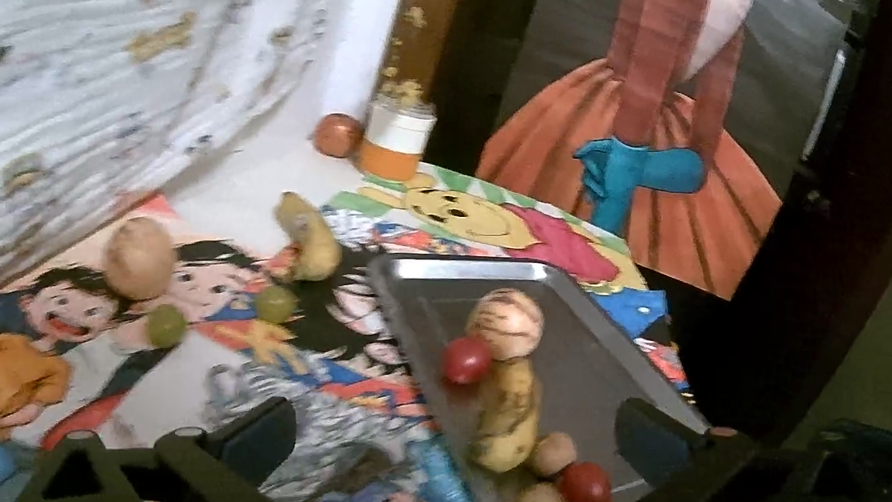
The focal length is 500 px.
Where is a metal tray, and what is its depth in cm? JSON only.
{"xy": [587, 365], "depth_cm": 38.4}
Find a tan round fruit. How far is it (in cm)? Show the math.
Position in the image: (504, 319)
Opposite edges: (481, 299), (534, 349)
Size in the image = sqrt((534 - 481)^2 + (349 - 299)^2) = 73 px
Physical size ≈ 5.0 cm
Depth = focal length * physical size / size in the image = 500 * 5.0 / 73 = 34.2 cm
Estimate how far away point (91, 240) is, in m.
0.30
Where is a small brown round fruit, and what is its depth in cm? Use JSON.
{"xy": [553, 450], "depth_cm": 25.9}
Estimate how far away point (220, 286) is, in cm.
33.1
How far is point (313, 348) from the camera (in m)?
0.31
